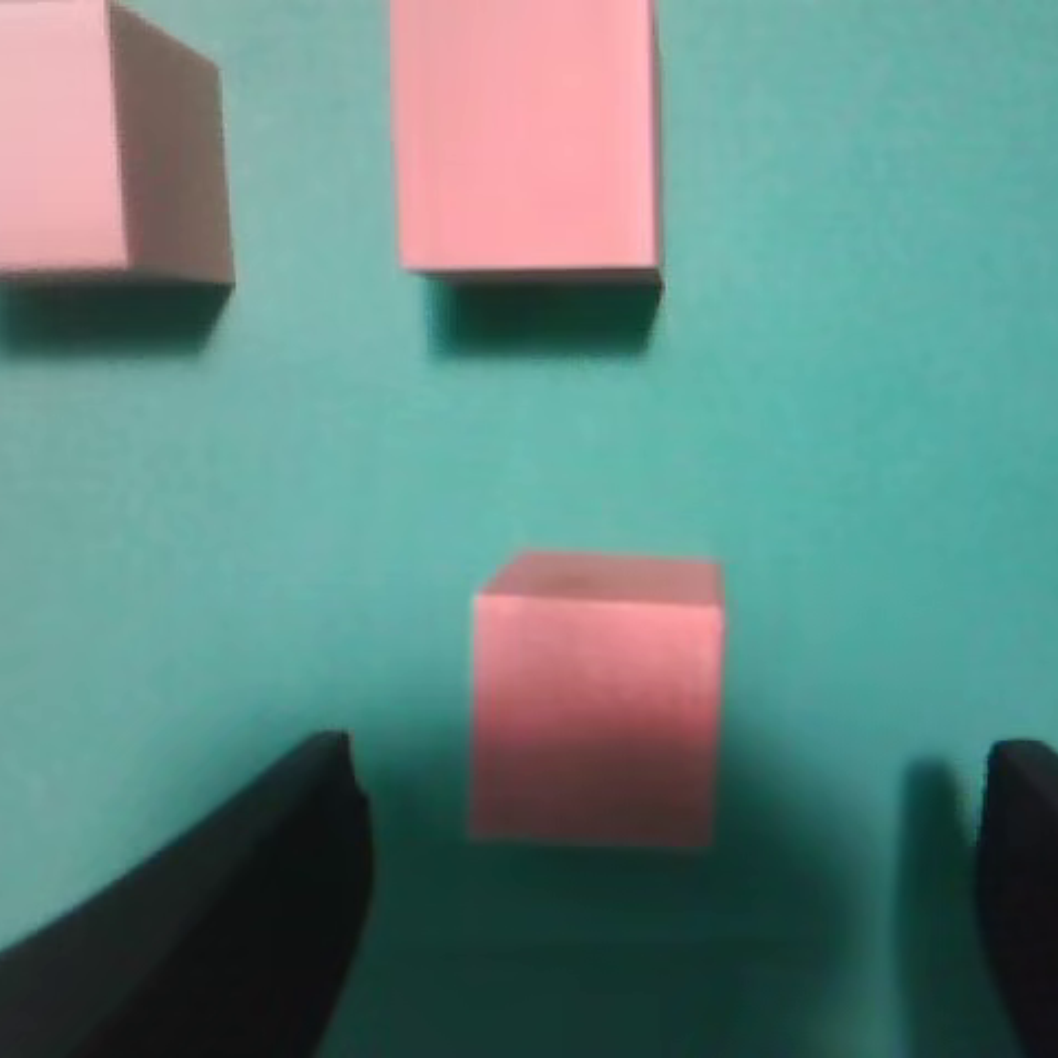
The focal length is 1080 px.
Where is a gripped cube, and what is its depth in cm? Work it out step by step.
Location: (596, 739)
Edges: (474, 694), (720, 706)
Size in the image = sqrt((720 - 474)^2 + (706 - 694)^2) = 246 px
Real size: about 2.9 cm
Depth = focal length * real size / size in the image = 1080 * 2.9 / 246 = 12.7 cm
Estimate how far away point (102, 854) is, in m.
0.16
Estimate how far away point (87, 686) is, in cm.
15.8
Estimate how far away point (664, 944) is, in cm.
16.2
